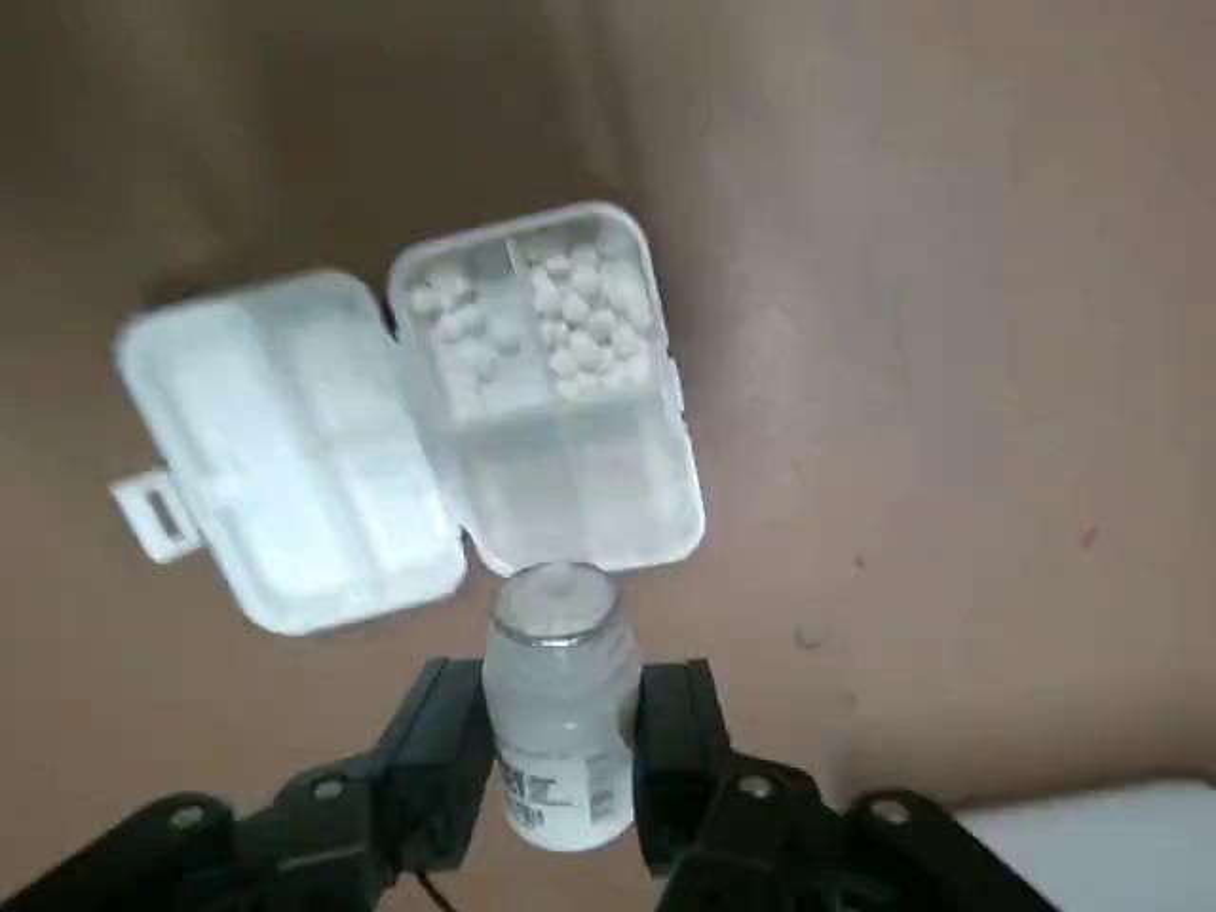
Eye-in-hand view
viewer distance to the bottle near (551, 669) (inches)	4.8
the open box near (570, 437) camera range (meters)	0.220
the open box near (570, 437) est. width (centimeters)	10.2
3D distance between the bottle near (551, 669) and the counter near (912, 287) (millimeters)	164
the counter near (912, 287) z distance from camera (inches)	8.6
